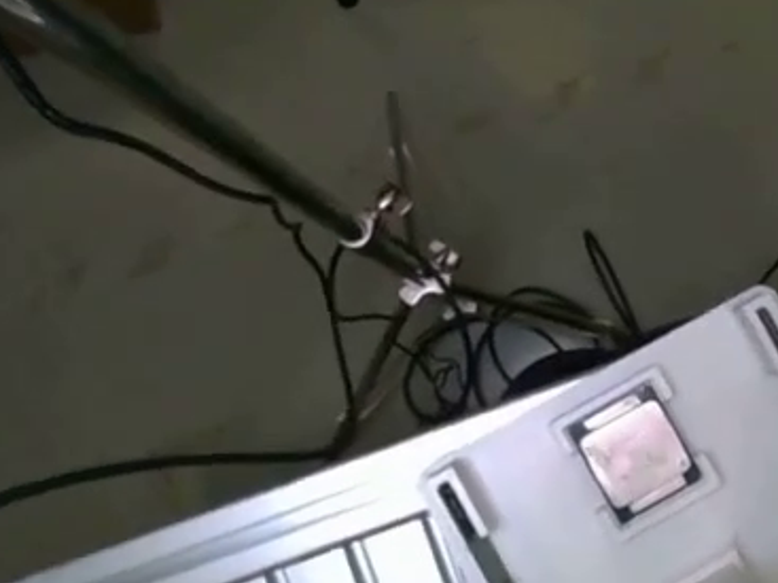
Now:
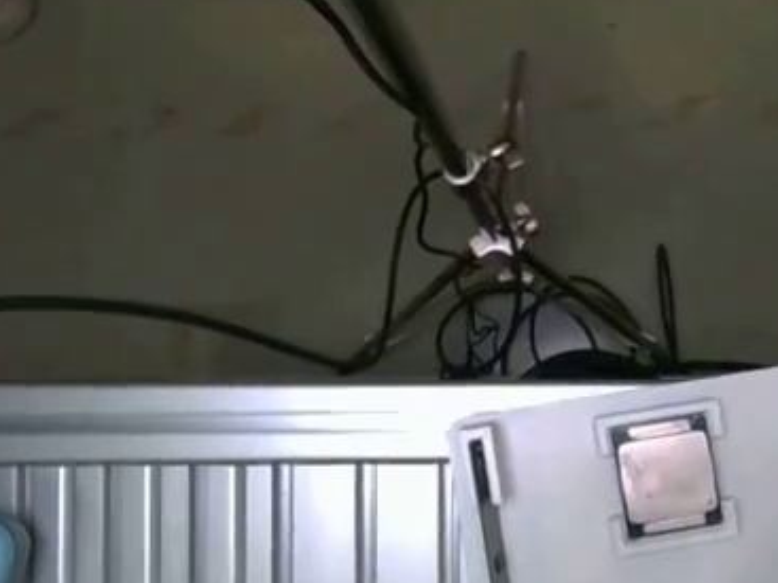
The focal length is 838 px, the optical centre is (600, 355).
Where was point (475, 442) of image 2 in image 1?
[443, 486]
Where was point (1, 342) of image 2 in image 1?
out of view
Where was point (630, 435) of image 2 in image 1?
[587, 427]
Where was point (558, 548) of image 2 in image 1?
[558, 555]
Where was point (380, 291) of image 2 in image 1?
[337, 369]
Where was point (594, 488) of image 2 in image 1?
[572, 489]
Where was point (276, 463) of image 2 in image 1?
[268, 572]
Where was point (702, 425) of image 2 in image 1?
[651, 394]
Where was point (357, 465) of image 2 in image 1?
[344, 546]
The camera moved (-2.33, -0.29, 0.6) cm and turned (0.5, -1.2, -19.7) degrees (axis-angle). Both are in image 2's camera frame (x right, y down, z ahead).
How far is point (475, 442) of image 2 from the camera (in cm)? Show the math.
In image 1: (443, 486)
Lens distortion: small
Corrected for the turn = (443, 486) rotated by (-0.5, 1.2, 19.7) degrees = (425, 435)
Parallax in x = 425 - 475 = -50 px
Pixels from centre = 425 - 600 = -175 px
Depth = (focal length * move right - pixels from centre * move ahead) / parallax = (838 * (-2.33) - (-175) * 0.6) / (-50) = (-1952.54 - (-105)) / (-50) = -1847.54 / (-50) = 37.0 cm
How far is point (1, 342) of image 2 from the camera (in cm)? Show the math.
In image 1: out of view, so can't triangulate
Depth ≈ 122.0 cm
